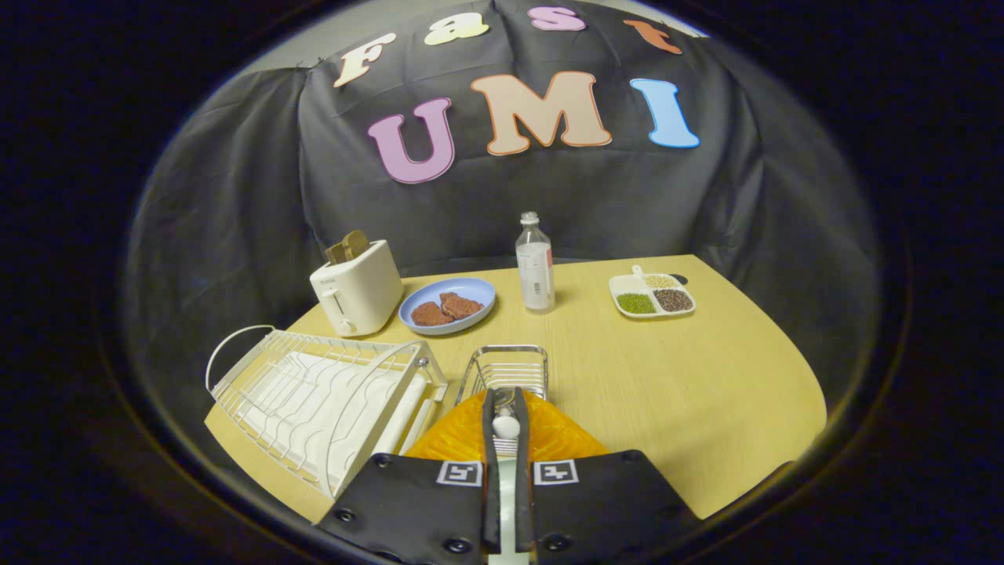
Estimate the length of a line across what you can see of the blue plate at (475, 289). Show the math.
True size ≈ 20.3 cm
Edge pixels: (401, 319), (495, 292)
Size in pixels = sqrt((495 - 401)^2 + (319 - 292)^2) = 98 px
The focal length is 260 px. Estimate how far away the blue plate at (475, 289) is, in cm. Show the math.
Depth = focal length * true size / size in pixels = 260 * 20.3 / 98 = 53.9 cm
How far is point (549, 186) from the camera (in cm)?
64.0
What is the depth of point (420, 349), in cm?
27.3
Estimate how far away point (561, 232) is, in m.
0.70
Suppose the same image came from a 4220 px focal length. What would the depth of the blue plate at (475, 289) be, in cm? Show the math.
Depth = focal length * true size / size in pixels = 4220 * 20.3 / 98 = 874.1 cm
